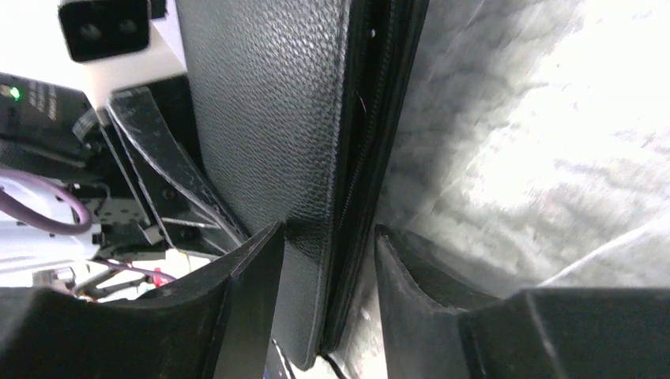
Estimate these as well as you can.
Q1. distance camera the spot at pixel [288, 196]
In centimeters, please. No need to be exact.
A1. Approx. 14 cm.

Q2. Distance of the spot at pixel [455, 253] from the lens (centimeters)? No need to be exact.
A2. Approx. 12 cm.

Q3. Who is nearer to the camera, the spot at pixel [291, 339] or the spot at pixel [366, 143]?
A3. The spot at pixel [366, 143].

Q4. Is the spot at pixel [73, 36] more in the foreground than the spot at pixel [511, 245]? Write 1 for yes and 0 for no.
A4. 0

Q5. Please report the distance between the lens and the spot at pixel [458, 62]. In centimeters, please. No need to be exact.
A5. Approx. 11 cm.

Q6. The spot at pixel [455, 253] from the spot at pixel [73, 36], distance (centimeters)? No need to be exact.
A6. Approx. 20 cm.

